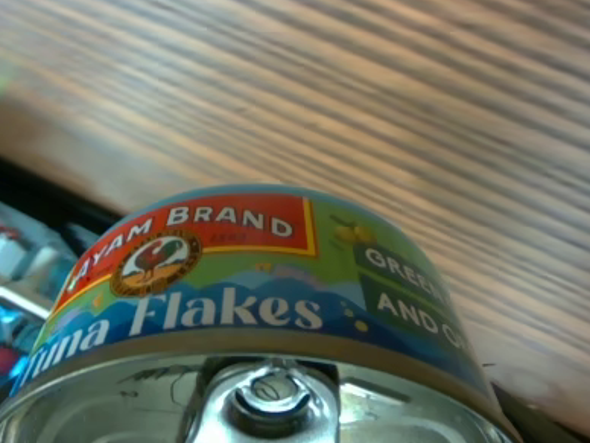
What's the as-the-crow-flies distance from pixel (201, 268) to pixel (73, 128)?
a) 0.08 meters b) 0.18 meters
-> b
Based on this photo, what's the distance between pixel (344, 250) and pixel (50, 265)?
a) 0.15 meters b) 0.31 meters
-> b
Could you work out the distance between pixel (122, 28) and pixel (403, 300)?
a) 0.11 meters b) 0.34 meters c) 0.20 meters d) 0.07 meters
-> a
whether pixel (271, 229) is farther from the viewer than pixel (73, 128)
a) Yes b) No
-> b
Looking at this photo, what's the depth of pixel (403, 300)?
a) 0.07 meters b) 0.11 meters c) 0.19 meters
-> a
